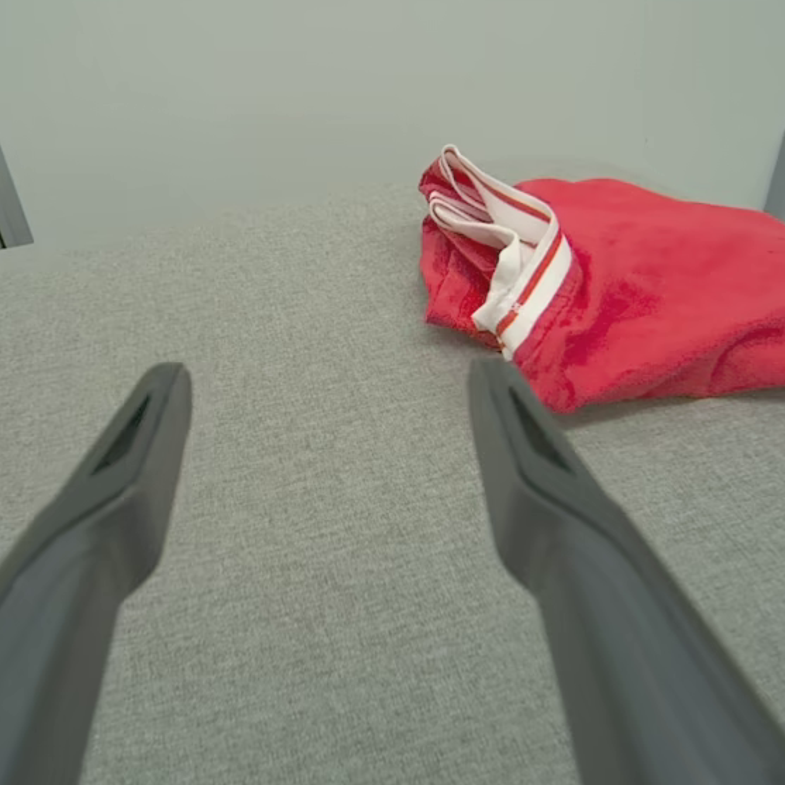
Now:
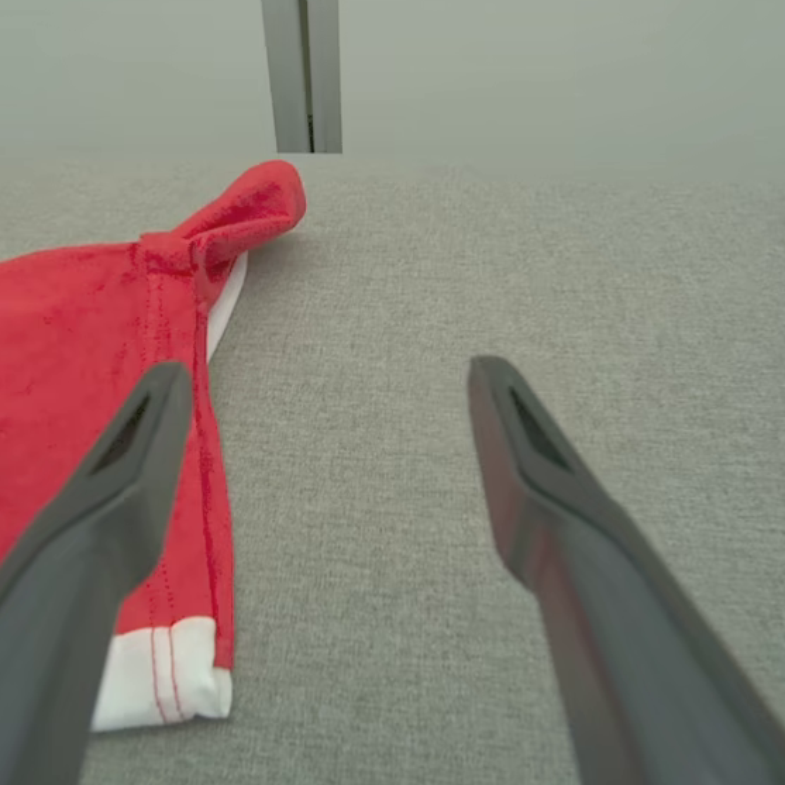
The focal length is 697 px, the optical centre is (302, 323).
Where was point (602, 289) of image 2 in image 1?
[202, 342]
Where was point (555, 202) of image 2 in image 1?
[174, 264]
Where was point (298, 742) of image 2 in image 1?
out of view
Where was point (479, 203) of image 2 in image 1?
[104, 280]
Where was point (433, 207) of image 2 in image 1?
[57, 294]
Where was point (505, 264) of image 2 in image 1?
[115, 338]
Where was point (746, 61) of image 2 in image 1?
[372, 94]
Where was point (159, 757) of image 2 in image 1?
out of view
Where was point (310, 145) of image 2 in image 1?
out of view
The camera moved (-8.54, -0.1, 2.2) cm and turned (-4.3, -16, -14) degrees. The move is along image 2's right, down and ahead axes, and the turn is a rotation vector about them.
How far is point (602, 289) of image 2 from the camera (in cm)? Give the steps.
Same point in image 1: (202, 342)
Lens distortion: small
With the camera's turn undone = (202, 342) rotated by (4.3, 16, 14) degrees = (401, 289)
Shift in x = 401 − 602 = -201 px
Pixels from centre = 401 − 302 = 99 px
Depth = (focal length × move right − pixels from centre × move ahead) ÷ shift = (697 × (-8.54) − 99 × 2.2) ÷ (-201) = (-5952.38 − 217.8) ÷ (-201) = -6170.18 ÷ (-201) = 30.7 cm
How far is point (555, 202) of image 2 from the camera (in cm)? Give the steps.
Same point in image 1: (174, 264)
Lens distortion: small
With the camera's turn undone = (174, 264) rotated by (4.3, 16, 14) degrees = (393, 206)
Shift in x = 393 − 555 = -162 px
Pixels from centre = 393 − 302 = 91 px
Depth = (focal length × move right − pixels from centre × move ahead) ÷ shift = (697 × (-8.54) − 91 × 2.2) ÷ (-162) = (-5952.38 − 200.2) ÷ (-162) = -6152.58 ÷ (-162) = 38.0 cm
